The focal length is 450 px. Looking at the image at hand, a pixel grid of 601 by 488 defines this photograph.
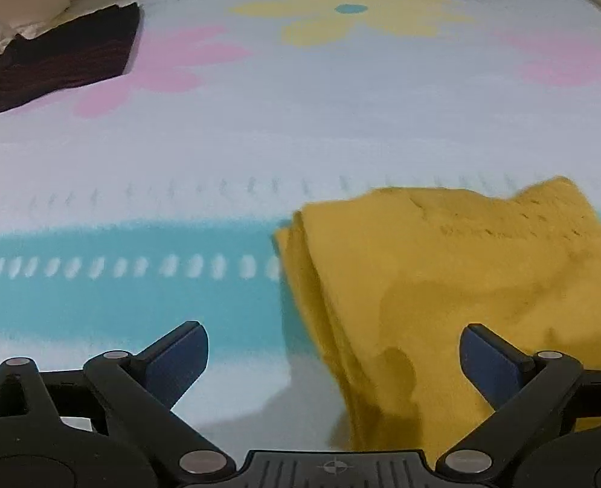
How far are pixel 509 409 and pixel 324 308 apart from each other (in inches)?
6.82

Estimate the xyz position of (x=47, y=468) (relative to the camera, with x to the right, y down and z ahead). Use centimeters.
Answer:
(-4.0, 3.5, 5.6)

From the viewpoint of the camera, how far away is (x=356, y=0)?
2.001 ft

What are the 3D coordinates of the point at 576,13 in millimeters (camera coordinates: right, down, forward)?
(487, -413, 617)

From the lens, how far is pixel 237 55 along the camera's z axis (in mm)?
492

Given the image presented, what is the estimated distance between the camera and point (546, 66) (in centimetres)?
46.7

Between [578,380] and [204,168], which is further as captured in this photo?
[204,168]

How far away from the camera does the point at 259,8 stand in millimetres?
598

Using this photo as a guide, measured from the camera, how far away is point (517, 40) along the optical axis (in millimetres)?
517

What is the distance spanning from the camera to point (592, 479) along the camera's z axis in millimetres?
50

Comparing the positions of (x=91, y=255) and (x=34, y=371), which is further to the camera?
(x=91, y=255)

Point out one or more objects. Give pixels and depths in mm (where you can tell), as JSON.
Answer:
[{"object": "flower-patterned bedspread", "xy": [340, 113], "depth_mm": 395}, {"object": "dark folded garment", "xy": [68, 56], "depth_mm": 500}, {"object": "small mustard-yellow knitted garment", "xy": [467, 282]}]

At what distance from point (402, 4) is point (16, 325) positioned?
0.635 m

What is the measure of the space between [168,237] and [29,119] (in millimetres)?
295

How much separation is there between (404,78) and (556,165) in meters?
0.184

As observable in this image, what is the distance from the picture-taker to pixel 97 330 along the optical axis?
0.247 metres

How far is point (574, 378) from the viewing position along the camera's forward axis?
81 mm

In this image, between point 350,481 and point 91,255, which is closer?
point 350,481
